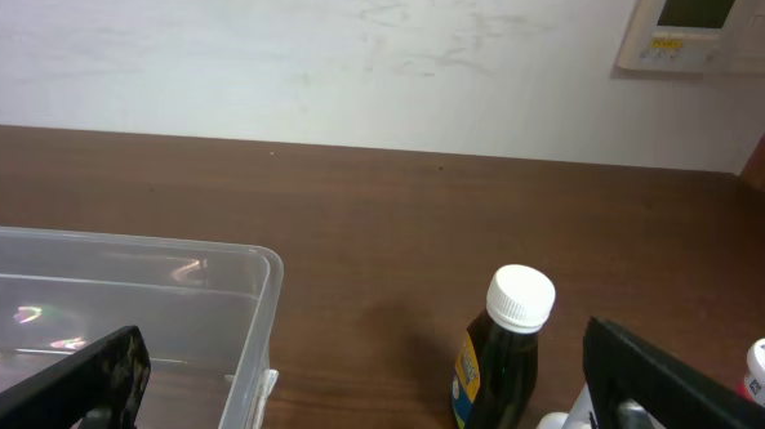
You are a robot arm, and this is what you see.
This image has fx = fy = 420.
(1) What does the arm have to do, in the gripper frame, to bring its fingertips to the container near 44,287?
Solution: 18.8 centimetres left, 8.7 centimetres down, 13.5 centimetres forward
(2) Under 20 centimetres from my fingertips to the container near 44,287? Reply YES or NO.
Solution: NO
